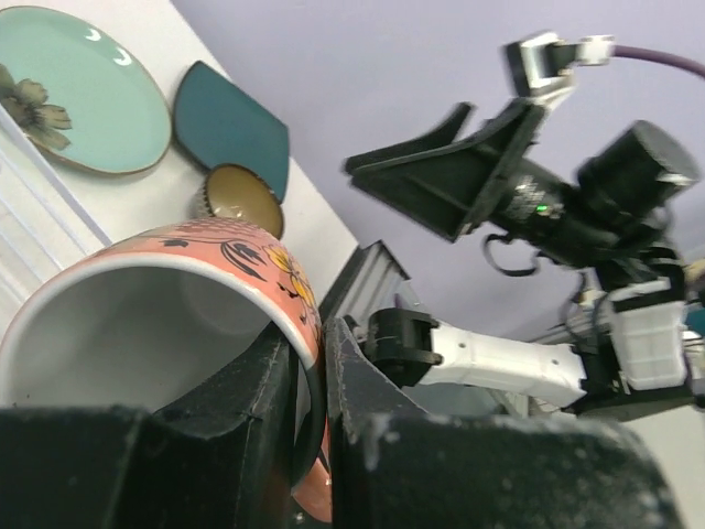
What's the camera's distance to the point at 188,109 in inches?
Answer: 23.7 in.
From where this photo was taken, how far away is the point at 97,278 in inches?
Answer: 5.3 in.
How far is the point at 97,278 to the point at 273,52 in inches?
Answer: 27.3 in.
The point at 156,255 or the point at 83,364: which one is farther away from the camera?
Answer: The point at 83,364.
Does the camera see the point at 172,384 from a shorter distance than the point at 311,351?
Answer: Nope.
Estimate how far the point at 156,255 lies from the point at 172,384 in the physical scene. Measure in inches.
Answer: 3.3 in.
